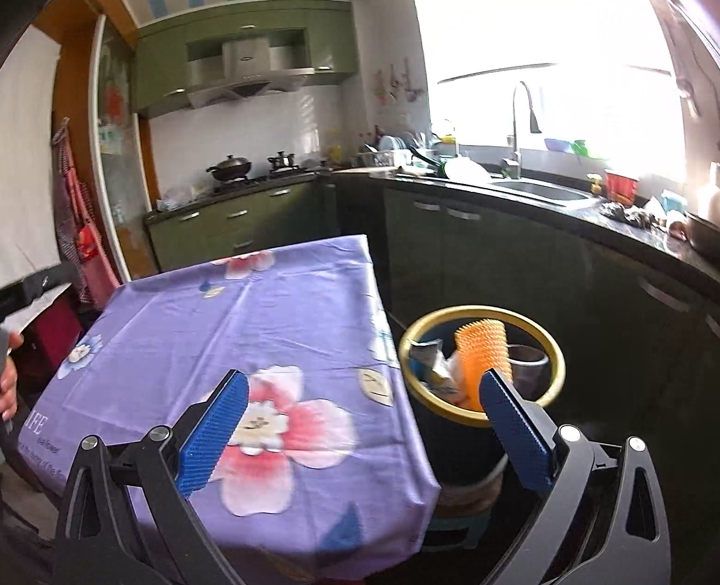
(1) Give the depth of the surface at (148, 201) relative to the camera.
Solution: Seen from the camera, the surface at (148, 201) lies at a depth of 161 cm.
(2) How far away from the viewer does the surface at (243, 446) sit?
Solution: Along the camera's viewing axis, the surface at (243, 446) is 21 cm out.
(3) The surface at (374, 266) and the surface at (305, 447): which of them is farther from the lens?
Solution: From the camera's viewpoint, the farther of the surface at (374, 266) and the surface at (305, 447) is the surface at (374, 266).
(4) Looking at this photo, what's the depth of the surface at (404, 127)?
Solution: The depth of the surface at (404, 127) is 173 cm.
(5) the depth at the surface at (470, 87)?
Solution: The camera depth at the surface at (470, 87) is 122 cm.
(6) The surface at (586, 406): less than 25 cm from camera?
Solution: no
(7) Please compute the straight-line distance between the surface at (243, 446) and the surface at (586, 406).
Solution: The surface at (243, 446) and the surface at (586, 406) are 78 cm apart.
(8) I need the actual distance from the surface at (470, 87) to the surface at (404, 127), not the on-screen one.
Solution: In the real scene, the surface at (470, 87) and the surface at (404, 127) are separated by 60 cm, point to point.
